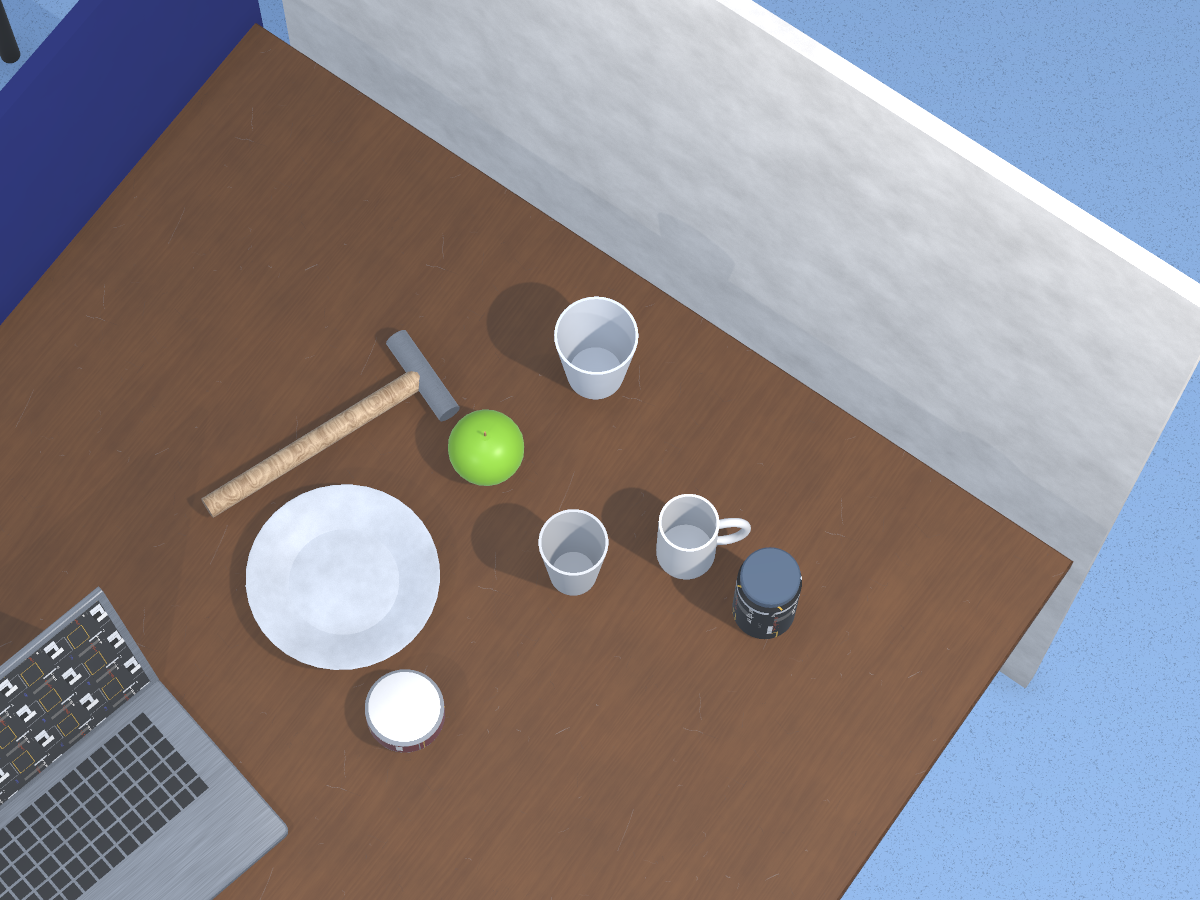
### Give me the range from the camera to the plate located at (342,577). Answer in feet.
11.1 feet

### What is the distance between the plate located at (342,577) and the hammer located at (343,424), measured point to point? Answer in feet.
0.6 feet

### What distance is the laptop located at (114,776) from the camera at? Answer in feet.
10.8 feet

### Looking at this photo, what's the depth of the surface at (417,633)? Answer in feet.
11.0 feet

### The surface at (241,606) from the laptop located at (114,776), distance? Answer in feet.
0.8 feet

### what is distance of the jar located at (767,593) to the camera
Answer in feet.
10.7 feet

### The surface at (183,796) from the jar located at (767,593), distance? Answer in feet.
2.2 feet

